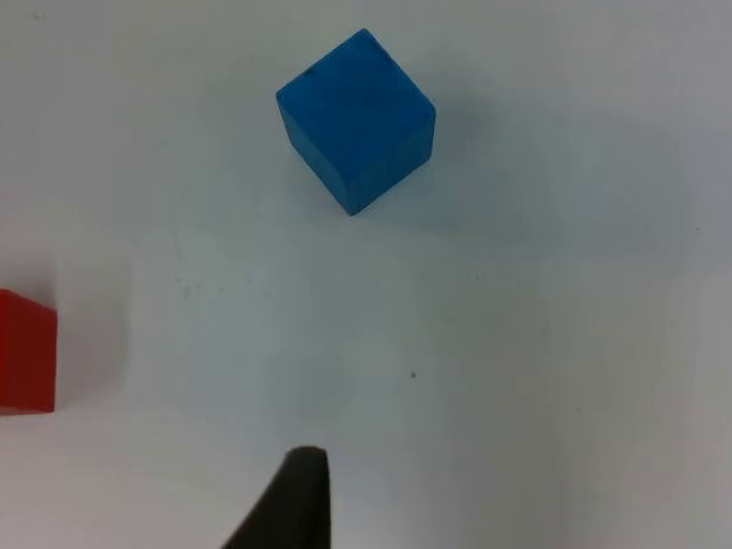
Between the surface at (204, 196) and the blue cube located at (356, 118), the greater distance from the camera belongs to the surface at (204, 196).
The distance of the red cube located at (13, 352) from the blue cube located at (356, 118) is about 6.7 inches.
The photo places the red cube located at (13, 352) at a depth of 11.7 inches.
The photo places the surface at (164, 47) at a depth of 15.0 inches.
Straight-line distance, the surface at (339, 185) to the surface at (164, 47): 5.2 inches.
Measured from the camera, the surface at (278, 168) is 14.2 inches away.
